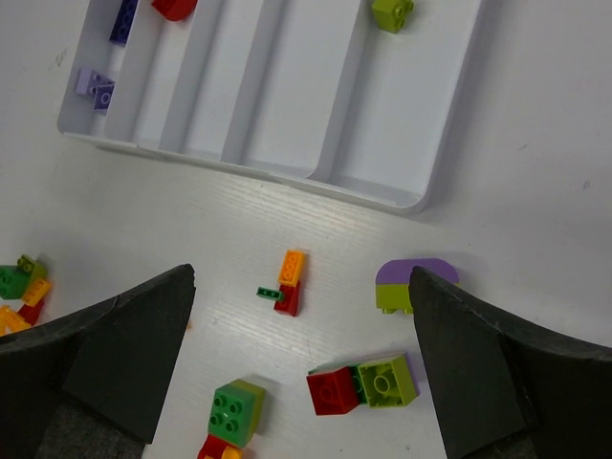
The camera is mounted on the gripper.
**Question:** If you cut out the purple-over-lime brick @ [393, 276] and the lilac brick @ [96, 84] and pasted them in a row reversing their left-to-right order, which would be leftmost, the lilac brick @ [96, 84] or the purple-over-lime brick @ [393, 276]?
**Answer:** the purple-over-lime brick

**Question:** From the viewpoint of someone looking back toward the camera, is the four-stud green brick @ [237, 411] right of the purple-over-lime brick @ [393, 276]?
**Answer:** yes

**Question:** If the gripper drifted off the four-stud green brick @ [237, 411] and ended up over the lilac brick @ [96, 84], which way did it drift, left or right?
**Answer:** left

